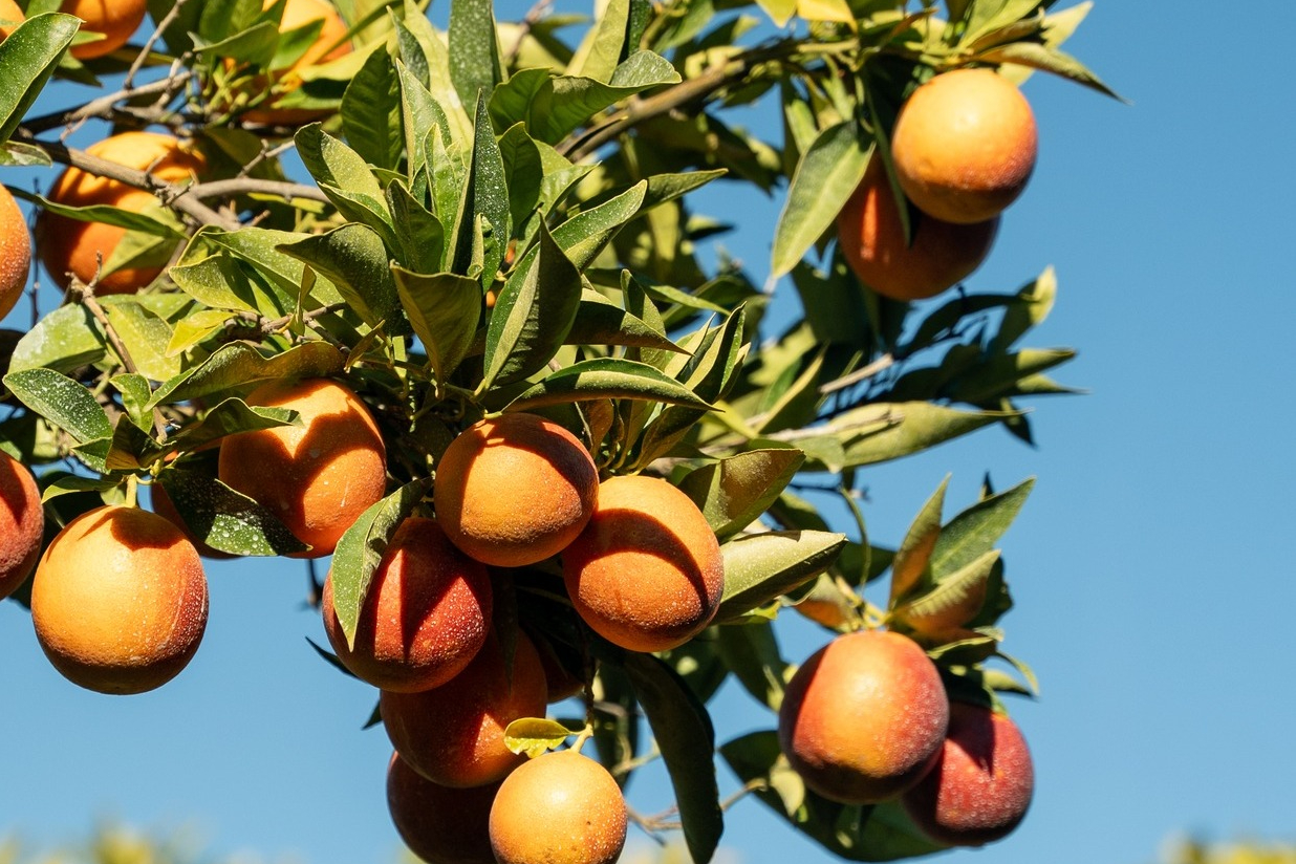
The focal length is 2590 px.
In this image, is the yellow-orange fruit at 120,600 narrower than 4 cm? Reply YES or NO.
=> NO
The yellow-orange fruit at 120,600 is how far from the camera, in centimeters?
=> 91.4 cm
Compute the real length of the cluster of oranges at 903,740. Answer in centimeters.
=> 11.9 cm
